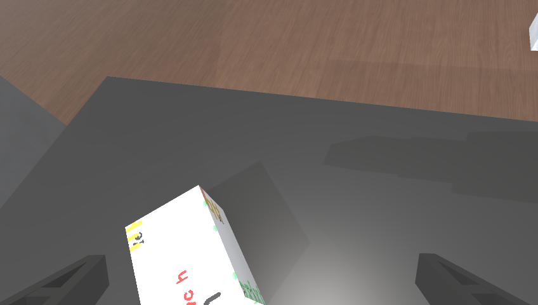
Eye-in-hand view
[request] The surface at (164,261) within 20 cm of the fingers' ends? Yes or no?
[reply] yes
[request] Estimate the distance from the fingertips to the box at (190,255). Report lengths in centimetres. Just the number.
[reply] 7
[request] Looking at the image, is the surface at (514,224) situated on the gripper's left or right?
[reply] right
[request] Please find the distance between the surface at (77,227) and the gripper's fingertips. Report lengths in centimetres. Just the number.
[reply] 20
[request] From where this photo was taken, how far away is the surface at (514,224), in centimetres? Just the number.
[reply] 16
